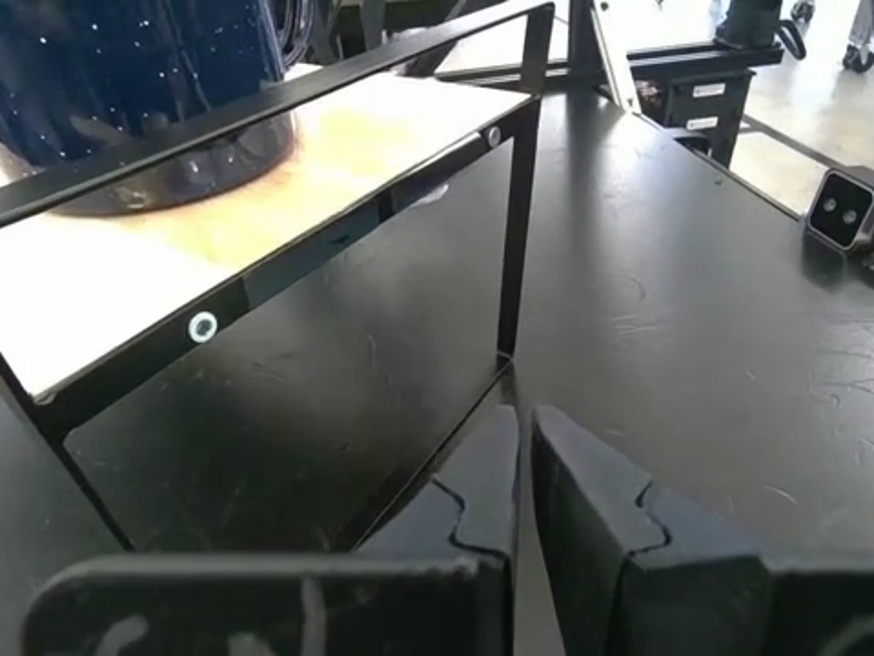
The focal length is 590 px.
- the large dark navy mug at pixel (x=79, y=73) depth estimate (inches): 6.0
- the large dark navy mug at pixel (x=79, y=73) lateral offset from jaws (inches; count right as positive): -4.5
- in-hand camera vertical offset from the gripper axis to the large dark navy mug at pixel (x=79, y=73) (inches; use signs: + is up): 2.6
